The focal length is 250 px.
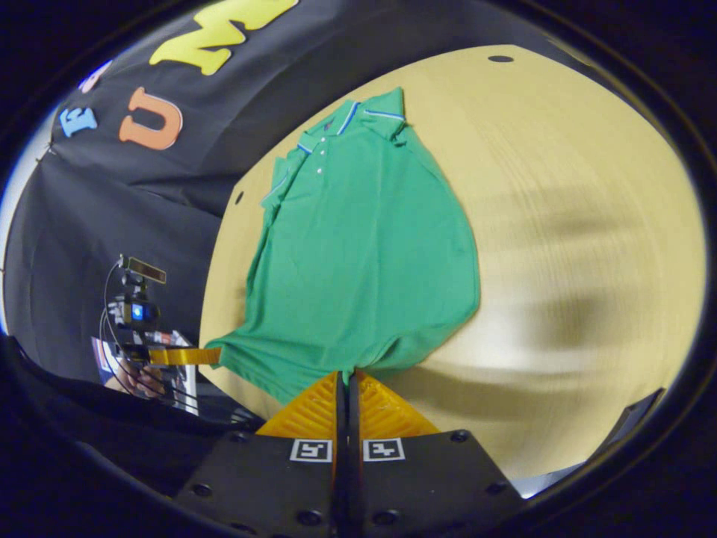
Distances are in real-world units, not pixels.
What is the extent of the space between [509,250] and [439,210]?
0.253ft

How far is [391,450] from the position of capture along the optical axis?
0.193ft

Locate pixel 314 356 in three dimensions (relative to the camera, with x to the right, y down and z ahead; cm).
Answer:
(-4.7, 10.8, 24.1)

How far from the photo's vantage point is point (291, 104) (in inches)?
19.10

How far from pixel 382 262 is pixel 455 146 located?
6.50 inches

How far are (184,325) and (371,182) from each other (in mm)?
1234

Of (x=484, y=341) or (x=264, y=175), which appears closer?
(x=484, y=341)

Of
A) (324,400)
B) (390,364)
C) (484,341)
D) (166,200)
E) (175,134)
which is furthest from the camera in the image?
(166,200)

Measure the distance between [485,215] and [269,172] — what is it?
57.6 centimetres

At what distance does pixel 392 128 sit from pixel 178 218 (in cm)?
92.5

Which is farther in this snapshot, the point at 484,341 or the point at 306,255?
the point at 306,255

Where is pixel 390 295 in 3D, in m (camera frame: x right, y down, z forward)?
(0.029, 0.027, 0.210)

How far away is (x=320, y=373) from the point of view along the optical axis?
0.747 feet

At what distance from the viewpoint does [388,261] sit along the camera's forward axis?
224mm

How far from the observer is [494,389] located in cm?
12.7

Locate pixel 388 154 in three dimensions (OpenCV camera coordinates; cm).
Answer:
(3.9, -16.7, 27.4)

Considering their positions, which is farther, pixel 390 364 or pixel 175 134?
pixel 175 134

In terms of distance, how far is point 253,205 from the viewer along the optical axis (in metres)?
0.553

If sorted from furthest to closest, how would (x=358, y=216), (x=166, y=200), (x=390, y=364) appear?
(x=166, y=200), (x=358, y=216), (x=390, y=364)

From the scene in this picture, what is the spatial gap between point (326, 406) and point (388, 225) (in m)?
0.193

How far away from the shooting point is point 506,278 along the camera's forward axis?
0.149 meters

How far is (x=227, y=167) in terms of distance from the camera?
2.319ft

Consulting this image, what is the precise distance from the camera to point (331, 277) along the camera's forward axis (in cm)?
27.0
